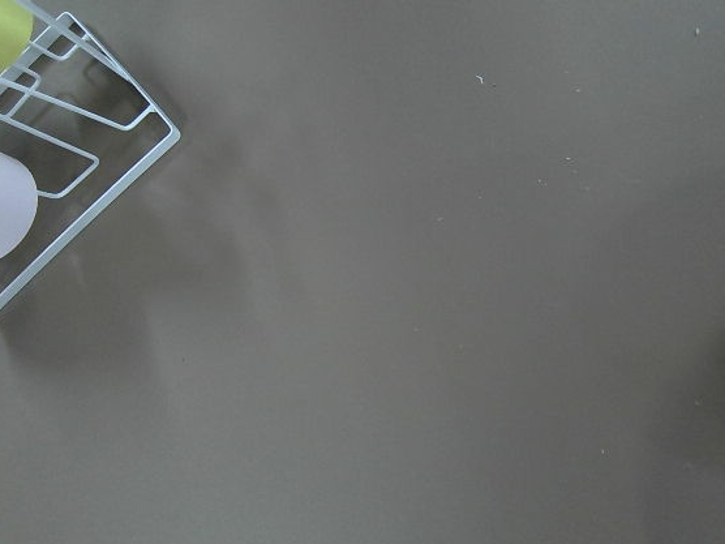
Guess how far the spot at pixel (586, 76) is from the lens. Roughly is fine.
About 17in

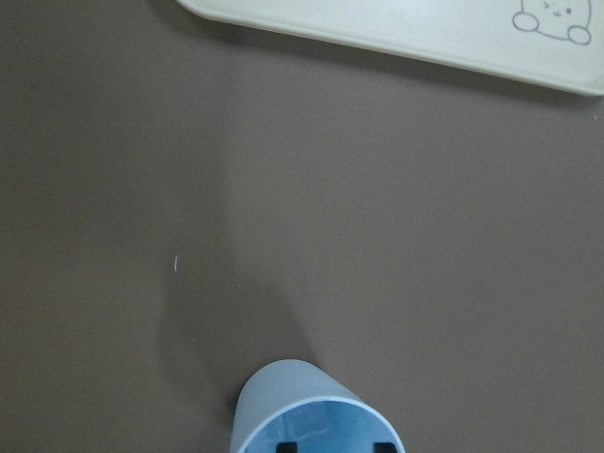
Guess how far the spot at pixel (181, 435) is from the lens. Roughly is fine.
About 10in

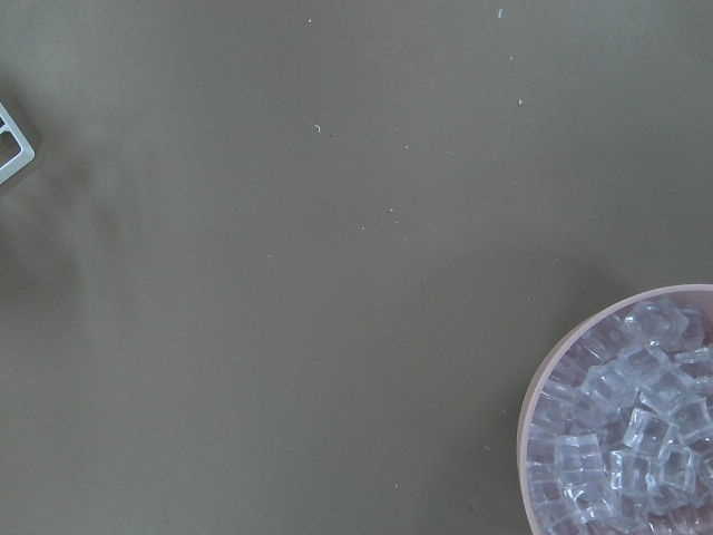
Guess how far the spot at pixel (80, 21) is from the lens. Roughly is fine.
About 16in

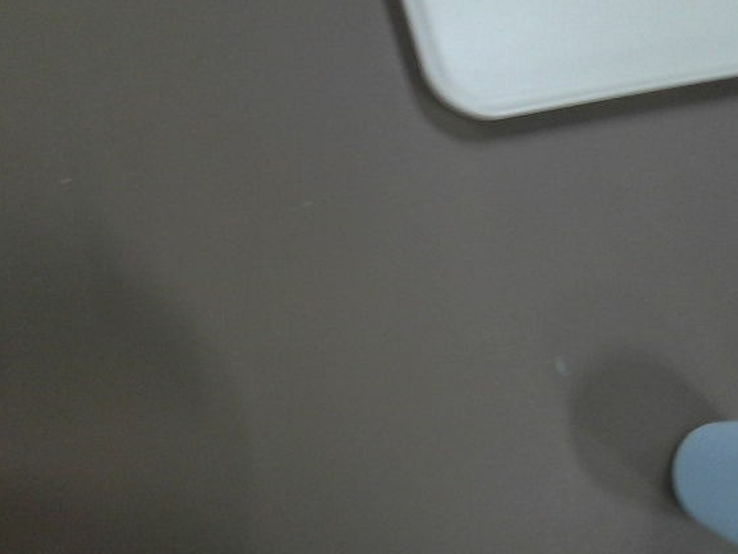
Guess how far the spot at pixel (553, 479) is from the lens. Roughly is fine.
About 12in

